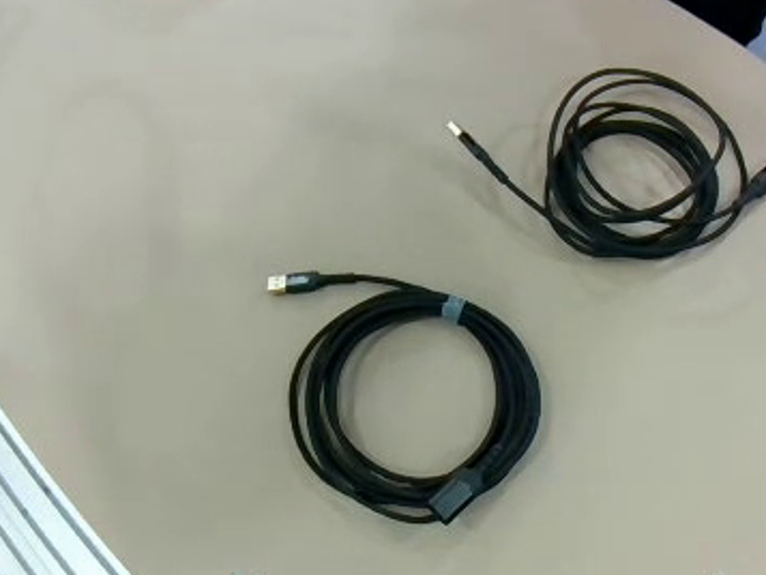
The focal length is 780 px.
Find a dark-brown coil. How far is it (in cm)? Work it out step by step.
Position in the image: (312, 415)
Edges: (290, 396), (539, 404)
Size in pixels = sqrt((539 - 290)**2 + (404 - 396)**2) = 249 px
Actual size ~ 15.5 cm
Depth = focal length * actual size / size in pixels = 780 * 15.5 / 249 = 48.6 cm
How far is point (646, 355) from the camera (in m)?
0.481
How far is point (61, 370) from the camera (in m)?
0.490
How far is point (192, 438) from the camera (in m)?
0.472
